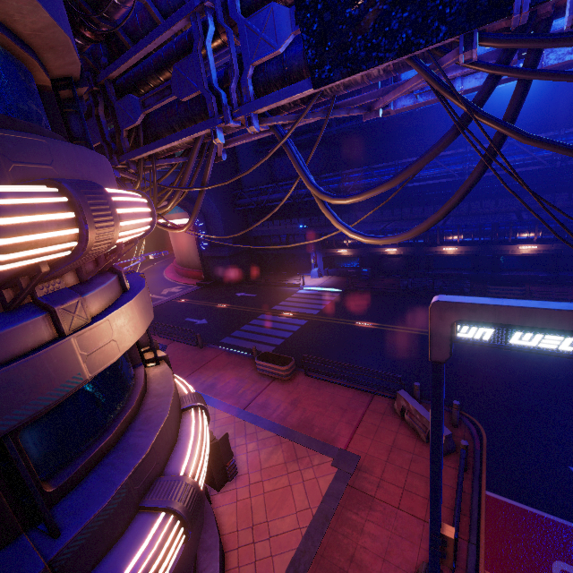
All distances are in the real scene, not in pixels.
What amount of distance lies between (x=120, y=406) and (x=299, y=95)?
6620 mm

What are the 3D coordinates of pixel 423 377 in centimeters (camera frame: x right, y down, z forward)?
(667, 441, 1391)

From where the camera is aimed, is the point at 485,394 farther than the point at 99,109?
Yes

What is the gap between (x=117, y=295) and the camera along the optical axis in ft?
16.5

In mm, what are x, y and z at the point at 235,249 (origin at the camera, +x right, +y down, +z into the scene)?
(-6152, -4519, 34844)

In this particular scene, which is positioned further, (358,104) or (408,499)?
(408,499)

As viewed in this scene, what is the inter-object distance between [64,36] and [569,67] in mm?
8567

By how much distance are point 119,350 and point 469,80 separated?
832cm

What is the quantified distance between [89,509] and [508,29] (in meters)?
8.97

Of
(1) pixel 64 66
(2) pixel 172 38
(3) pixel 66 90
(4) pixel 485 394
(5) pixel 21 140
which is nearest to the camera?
(5) pixel 21 140

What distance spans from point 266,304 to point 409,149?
82.5 ft

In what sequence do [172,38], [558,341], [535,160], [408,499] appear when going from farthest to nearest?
[535,160]
[408,499]
[172,38]
[558,341]

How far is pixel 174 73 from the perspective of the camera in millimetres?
6816

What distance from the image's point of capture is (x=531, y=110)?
114 ft

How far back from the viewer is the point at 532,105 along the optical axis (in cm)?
3466

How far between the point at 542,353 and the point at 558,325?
16.9 inches

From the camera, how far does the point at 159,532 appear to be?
411 centimetres

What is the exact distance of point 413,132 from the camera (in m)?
33.6

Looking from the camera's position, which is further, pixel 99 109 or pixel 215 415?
pixel 215 415

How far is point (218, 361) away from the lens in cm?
1775

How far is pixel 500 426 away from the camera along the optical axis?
1066 centimetres

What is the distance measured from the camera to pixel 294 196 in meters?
30.1

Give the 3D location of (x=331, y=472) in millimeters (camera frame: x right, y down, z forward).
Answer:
(1524, 6261, 9656)
